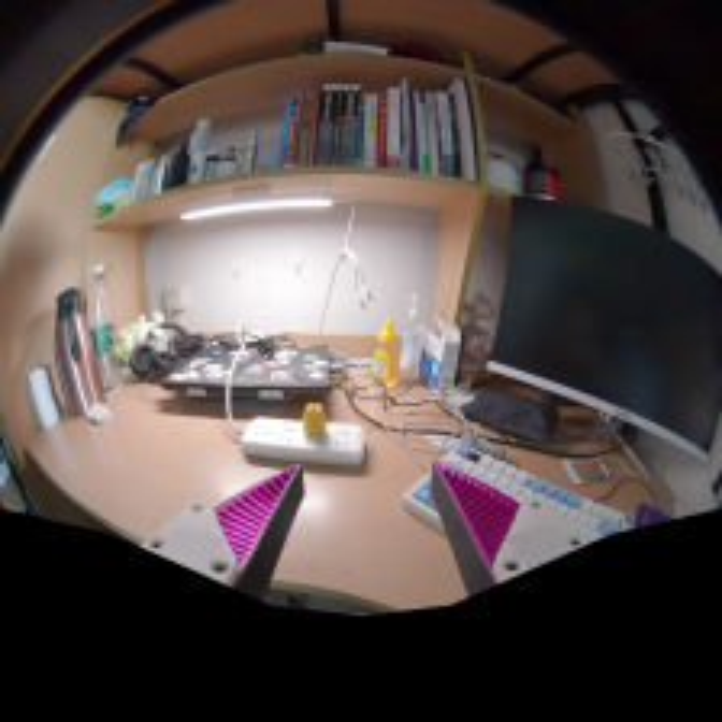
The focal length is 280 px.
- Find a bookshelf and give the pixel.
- (x=340, y=136)
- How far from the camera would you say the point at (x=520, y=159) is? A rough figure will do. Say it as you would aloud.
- seventy-four centimetres
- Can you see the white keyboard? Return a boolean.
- true
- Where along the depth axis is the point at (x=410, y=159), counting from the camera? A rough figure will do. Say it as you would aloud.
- forty-five centimetres
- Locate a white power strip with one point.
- (x=301, y=443)
